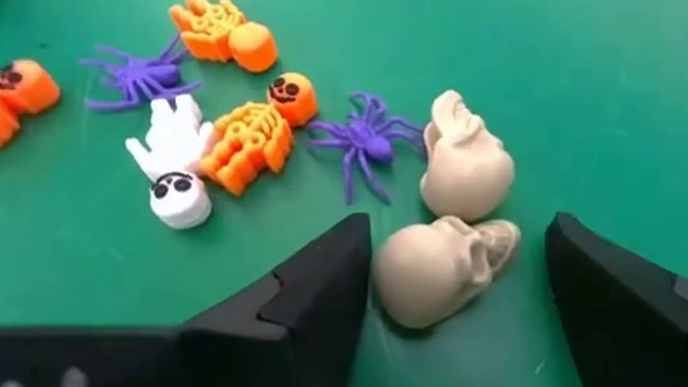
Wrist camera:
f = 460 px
[request] Would sliding the purple spider a little leftward in the image bring it nearer to the white skeleton?
[a] no
[b] yes
[reply] [b]
[request] Wedging a spacer between the purple spider and the white skeleton, should it be placed just left or right of the white skeleton in the image?
[a] right
[b] left
[reply] [a]
[request] With y measured downward from the top of the image, whose center has the higher y number, the purple spider or the beige skull?
[a] the purple spider
[b] the beige skull
[reply] [b]
